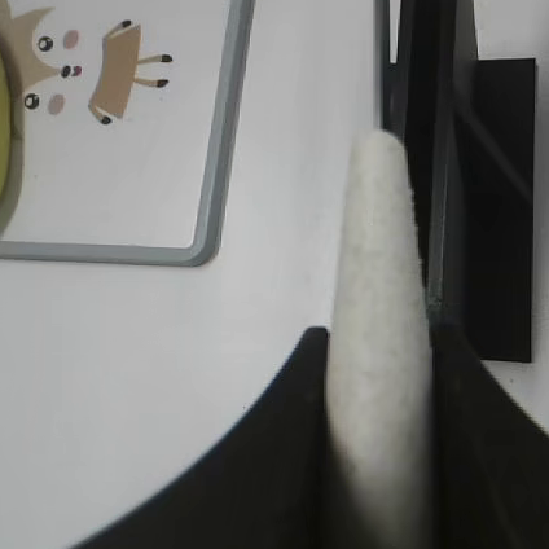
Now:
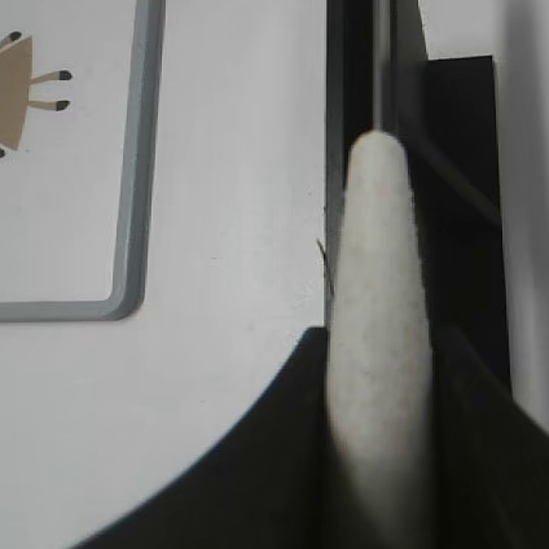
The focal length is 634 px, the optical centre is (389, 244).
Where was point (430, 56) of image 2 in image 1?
[480, 56]
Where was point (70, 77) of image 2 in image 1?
[170, 60]
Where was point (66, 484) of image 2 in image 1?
[141, 403]
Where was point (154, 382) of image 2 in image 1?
[223, 321]
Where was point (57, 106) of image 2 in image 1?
[158, 84]
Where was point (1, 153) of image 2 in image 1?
[108, 120]
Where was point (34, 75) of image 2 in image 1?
[140, 57]
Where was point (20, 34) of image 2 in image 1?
[130, 22]
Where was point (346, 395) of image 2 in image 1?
moved
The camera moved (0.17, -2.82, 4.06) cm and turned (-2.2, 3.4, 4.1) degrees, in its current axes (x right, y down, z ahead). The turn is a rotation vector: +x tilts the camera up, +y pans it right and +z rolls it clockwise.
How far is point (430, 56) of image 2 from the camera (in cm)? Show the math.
Match in image 1: (480, 56)
Lens distortion: small
With the camera's turn undone = (480, 56) rotated by (2.2, -3.4, -4.1) degrees = (428, 26)
Shift in y = 26 - 56 = -30 px
Pixels from centre = 26 - 244 = -218 px
Depth = (focal length * move down - pixels from centre * move ahead) / shift = (634 * (-2.82) - (-218) * 4.06) / (-30) = (-1787.88 - (-885.08)) / (-30) = -902.8 / (-30) = 30.1 cm
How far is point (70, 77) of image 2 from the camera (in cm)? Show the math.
Match in image 1: (170, 60)
Lens distortion: small
With the camera's turn undone = (170, 60) rotated by (2.2, -3.4, -4.1) degrees = (110, 47)
Shift in x = 110 - 70 = 40 px
Pixels from centre = 110 - 389 = -279 px
Depth = (focal length * move right - pixels from centre * move ahead) / shift = (634 * 0.17 - (-279) * 4.06) / 40 = (107.78 - (-1132.74)) / 40 = 1240.52 / 40 = 31.0 cm
